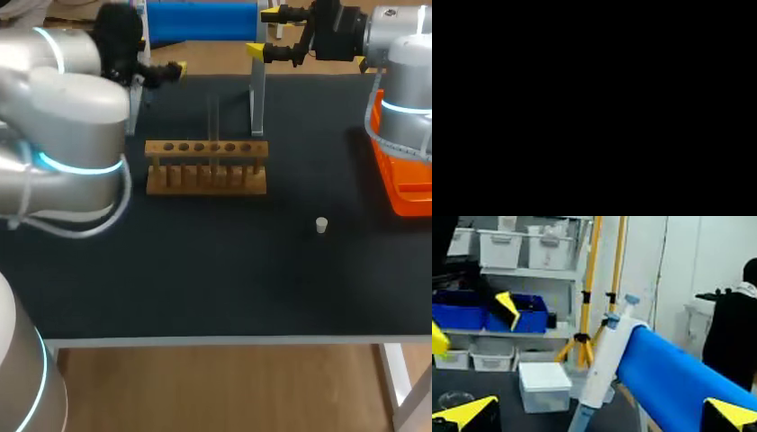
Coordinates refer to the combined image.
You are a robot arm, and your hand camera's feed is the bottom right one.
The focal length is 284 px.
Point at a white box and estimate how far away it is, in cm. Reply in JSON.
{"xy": [545, 384], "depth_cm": 57.9}
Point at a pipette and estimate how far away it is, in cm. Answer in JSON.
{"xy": [594, 381], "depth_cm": 32.9}
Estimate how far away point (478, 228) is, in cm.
201.8
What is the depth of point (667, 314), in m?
2.810
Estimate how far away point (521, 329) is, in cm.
180.6
